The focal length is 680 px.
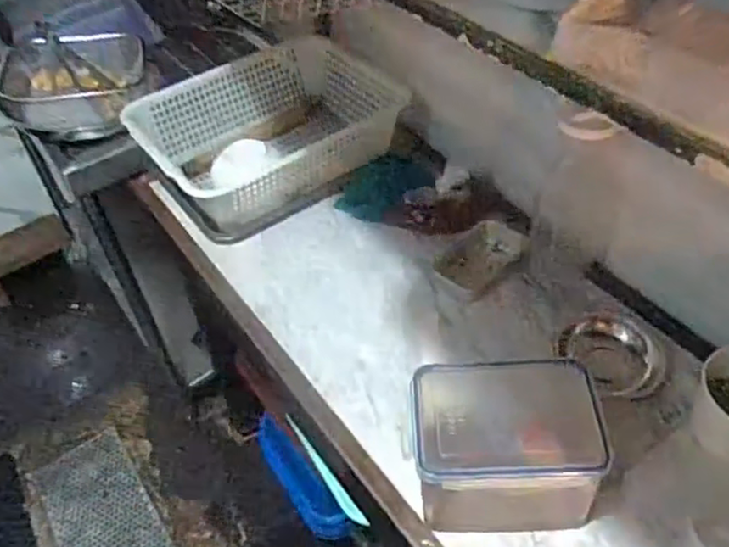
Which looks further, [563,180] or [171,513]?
[171,513]

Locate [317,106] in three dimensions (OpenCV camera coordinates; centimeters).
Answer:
(-8.6, -30.9, 125.2)

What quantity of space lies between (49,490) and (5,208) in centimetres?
88.3

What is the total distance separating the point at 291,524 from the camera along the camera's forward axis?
1485mm

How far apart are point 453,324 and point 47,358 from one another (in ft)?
5.471

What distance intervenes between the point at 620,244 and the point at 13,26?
160.5cm

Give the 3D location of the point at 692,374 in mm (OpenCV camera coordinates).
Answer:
(378, 116, 783)

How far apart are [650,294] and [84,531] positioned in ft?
4.410

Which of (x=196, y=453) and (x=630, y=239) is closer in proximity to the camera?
(x=630, y=239)

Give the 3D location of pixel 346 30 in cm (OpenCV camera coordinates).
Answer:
(-3.1, -41.7, 115.9)

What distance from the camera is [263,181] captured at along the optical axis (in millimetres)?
1036

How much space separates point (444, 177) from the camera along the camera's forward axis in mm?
1020

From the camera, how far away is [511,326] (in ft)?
2.867

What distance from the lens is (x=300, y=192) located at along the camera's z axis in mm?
1080

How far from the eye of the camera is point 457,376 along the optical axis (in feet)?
2.167

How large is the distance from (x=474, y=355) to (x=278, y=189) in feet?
1.358

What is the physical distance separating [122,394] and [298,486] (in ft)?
1.959

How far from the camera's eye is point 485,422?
650 millimetres

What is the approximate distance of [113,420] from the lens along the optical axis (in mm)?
1699

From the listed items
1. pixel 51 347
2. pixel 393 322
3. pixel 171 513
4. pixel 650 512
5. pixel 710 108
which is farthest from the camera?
pixel 51 347

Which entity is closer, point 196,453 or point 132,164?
point 132,164

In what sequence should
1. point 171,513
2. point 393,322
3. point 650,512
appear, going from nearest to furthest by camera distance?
1. point 650,512
2. point 393,322
3. point 171,513

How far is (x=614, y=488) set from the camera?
725mm
